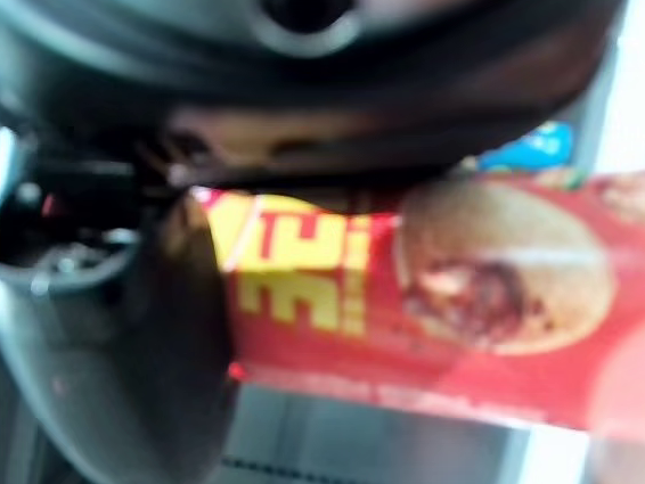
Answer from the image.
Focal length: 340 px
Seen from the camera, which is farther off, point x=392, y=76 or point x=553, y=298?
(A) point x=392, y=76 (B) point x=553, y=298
B
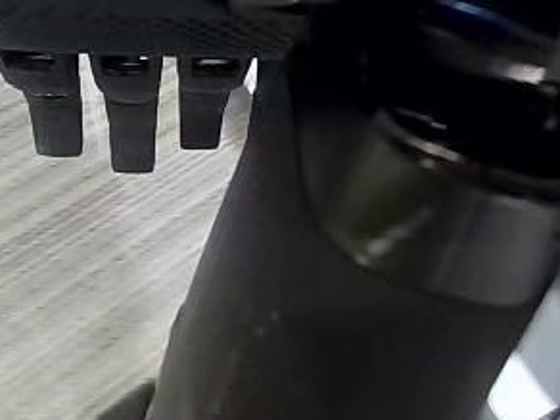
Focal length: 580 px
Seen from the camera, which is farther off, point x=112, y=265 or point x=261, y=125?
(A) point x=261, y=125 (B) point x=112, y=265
B
